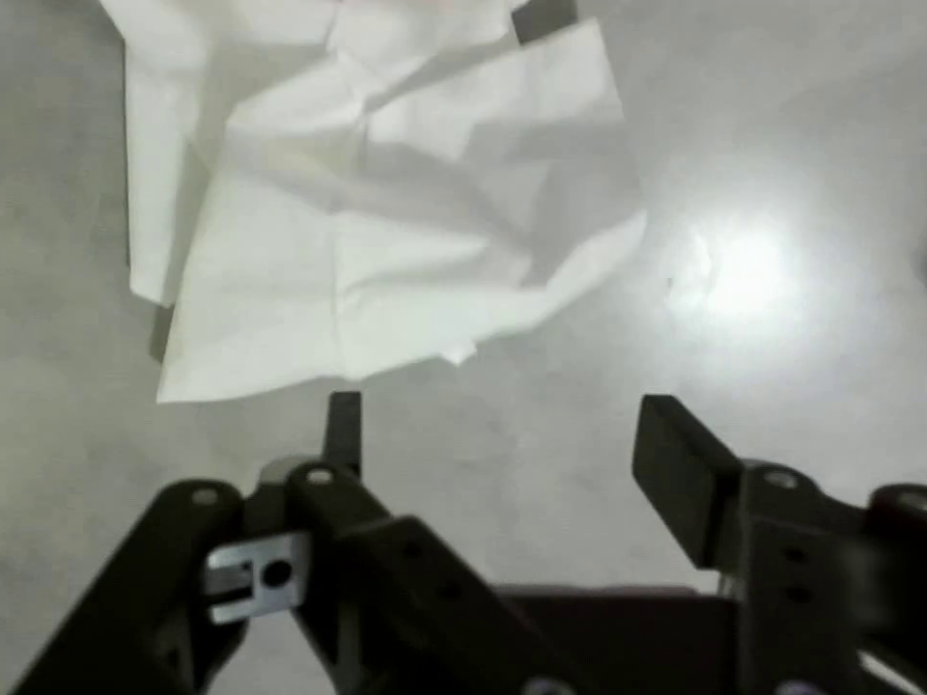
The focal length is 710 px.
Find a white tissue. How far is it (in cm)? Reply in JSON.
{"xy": [417, 210], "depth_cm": 27.1}
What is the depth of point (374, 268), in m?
0.28
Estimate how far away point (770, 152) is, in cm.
27.1
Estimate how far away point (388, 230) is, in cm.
26.9
